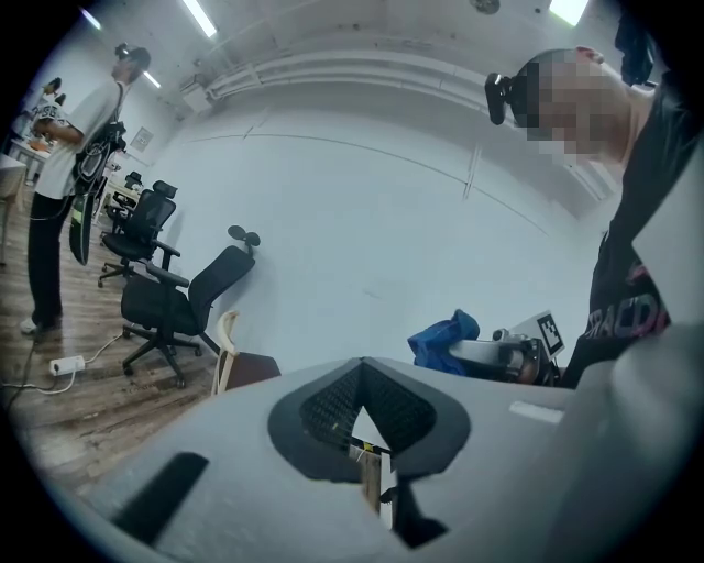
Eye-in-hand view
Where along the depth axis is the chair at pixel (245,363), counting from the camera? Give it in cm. 78.3
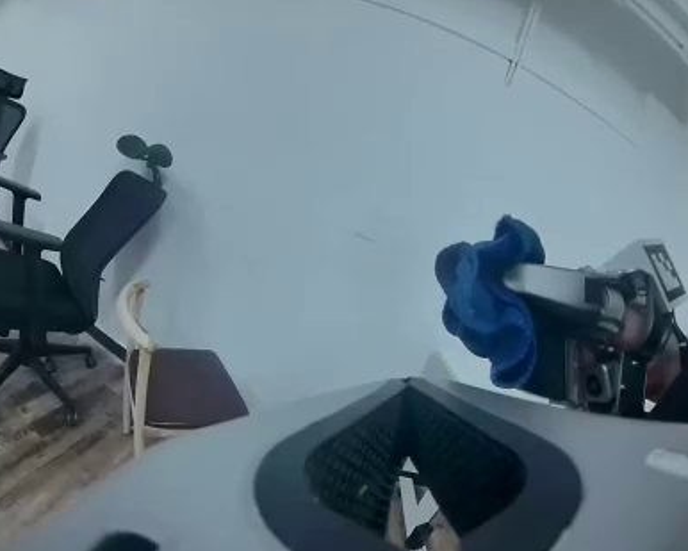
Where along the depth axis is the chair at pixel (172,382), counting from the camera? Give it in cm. 88.3
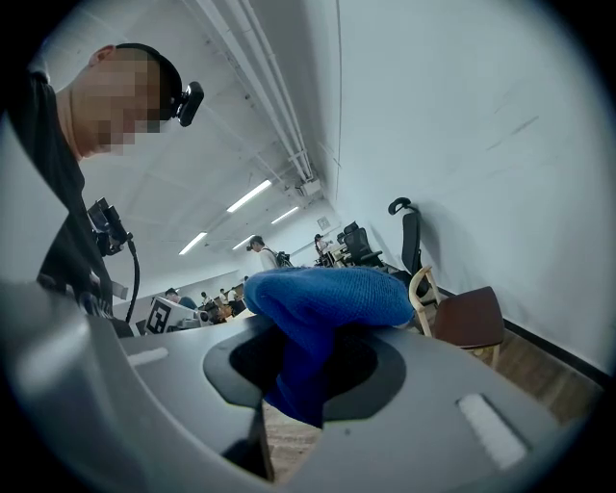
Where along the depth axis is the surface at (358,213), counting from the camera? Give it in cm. 300.9
